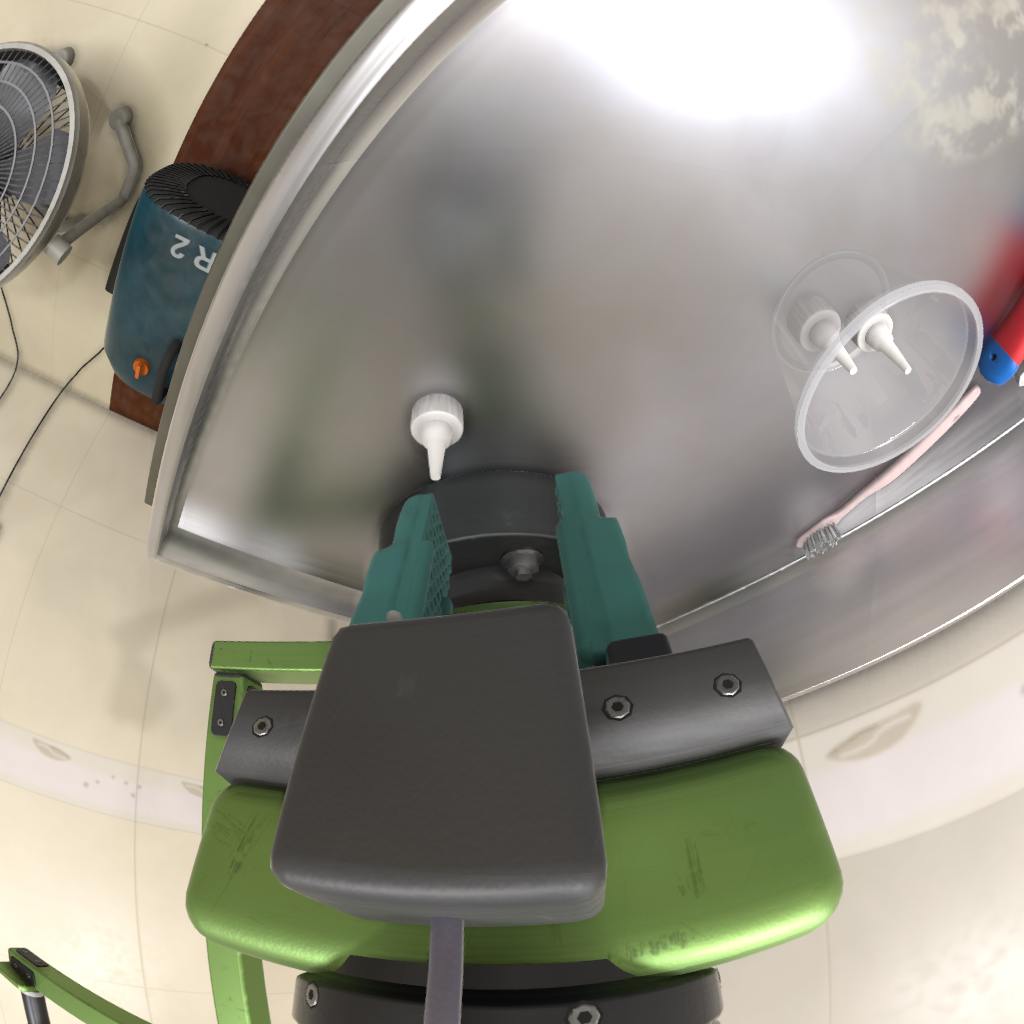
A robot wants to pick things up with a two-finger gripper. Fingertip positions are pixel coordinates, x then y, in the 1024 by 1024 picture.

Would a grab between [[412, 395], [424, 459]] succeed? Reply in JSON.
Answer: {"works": true}

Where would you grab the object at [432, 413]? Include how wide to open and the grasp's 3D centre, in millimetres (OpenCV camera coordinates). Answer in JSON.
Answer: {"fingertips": [[390, 425], [485, 428]], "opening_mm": 47, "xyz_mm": [-36, -42, 223]}

